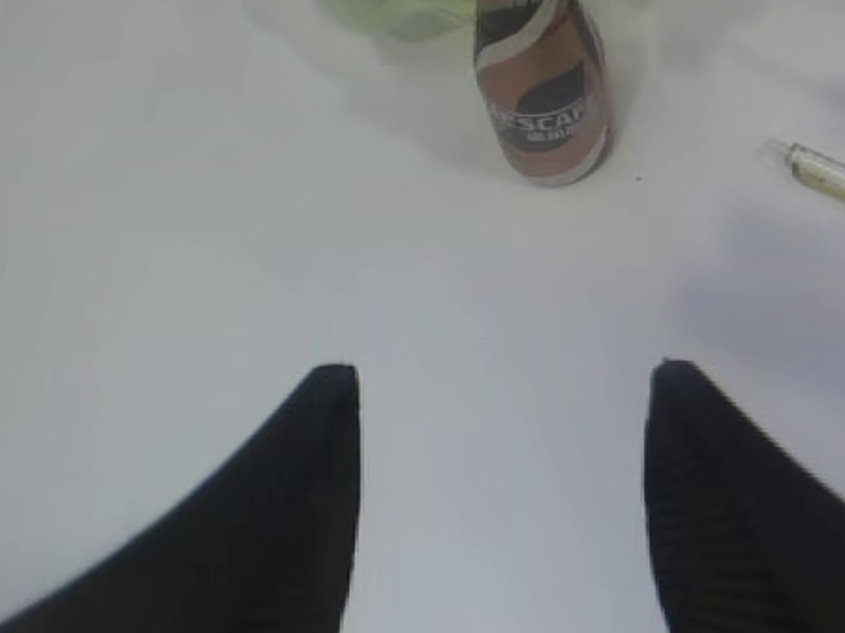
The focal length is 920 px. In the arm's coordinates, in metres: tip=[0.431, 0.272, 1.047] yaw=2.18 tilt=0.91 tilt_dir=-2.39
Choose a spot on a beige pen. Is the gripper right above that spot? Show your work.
Beige pen: at (814, 169)
Going straight down, the gripper lands at: (624, 630)
Gap right in the picture ≈ 0.100 m
Gap up in the picture ≈ 0.187 m
Picture right, in the arm's axes = (cos(yaw), sin(yaw)) = (cos(2.18), sin(2.18)) = (-0.572, 0.820)
Picture up, in the arm's axes = (-sin(yaw), cos(yaw)) = (-0.820, -0.572)
Move = gap right × picture right + gap up × picture up = 0.100 × (-0.572, 0.820) + 0.187 × (-0.820, -0.572) = (-0.211, -0.025) m
Target = tip + move = (0.431, 0.272) + (-0.211, -0.025) = (0.220, 0.247) m
Length of the move = √((-0.211)² + (-0.025)²) = 0.212 m
Lined up (within 0.02 m)? 0.212 ≥ 0.02, so no
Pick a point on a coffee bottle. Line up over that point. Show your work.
Coffee bottle: at (539, 47)
Going straight down, the gripper lands at: (624, 630)
Gap right in the picture ≈ -0.013 m
Gap up in the picture ≈ 0.201 m
Picture right, in the arm's axes = (cos(yaw), sin(yaw)) = (cos(2.18), sin(2.18)) = (-0.572, 0.820)
Picture up, in the arm's axes = (-sin(yaw), cos(yaw)) = (-0.820, -0.572)
Move = gap right × picture right + gap up × picture up = -0.013 × (-0.572, 0.820) + 0.201 × (-0.820, -0.572) = (-0.157, -0.126) m
Target = tip + move = (0.431, 0.272) + (-0.157, -0.126) = (0.274, 0.146) m
Length of the move = √((-0.157)² + (-0.126)²) = 0.201 m
Lined up before moving (within 0.02 m)? 0.201 ≥ 0.02, so no
